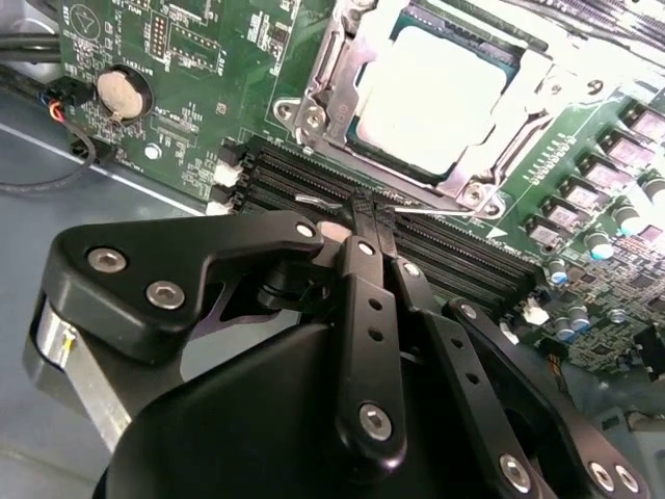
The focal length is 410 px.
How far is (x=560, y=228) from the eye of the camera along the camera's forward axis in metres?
0.166

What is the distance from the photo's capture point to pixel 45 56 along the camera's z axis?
0.182 meters

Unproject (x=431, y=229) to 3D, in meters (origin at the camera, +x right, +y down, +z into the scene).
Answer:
(0.045, -0.008, 0.183)

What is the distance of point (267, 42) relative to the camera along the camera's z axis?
149 millimetres

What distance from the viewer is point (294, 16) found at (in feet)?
0.465

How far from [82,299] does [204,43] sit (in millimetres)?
123

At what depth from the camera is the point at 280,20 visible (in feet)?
0.470

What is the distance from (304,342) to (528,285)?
5.37 inches

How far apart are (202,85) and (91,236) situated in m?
0.111

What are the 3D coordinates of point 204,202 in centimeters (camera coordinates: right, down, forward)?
(-6.3, -2.2, 20.4)

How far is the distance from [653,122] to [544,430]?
10.9 cm

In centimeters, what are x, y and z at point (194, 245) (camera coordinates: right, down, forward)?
(-2.8, 0.0, 8.5)

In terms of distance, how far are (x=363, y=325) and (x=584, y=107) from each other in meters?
0.117

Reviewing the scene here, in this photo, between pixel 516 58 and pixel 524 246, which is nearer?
pixel 516 58

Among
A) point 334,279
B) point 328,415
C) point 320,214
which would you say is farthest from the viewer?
point 320,214

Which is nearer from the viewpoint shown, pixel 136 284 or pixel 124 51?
pixel 136 284

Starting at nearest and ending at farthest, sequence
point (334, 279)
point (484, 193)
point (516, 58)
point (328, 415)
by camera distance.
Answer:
1. point (328, 415)
2. point (334, 279)
3. point (516, 58)
4. point (484, 193)

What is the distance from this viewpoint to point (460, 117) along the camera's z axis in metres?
0.144

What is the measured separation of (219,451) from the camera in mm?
56

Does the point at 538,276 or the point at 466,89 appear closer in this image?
the point at 466,89

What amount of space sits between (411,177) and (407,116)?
26 mm

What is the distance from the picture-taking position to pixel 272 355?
75mm

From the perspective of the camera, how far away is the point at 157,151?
0.188 meters
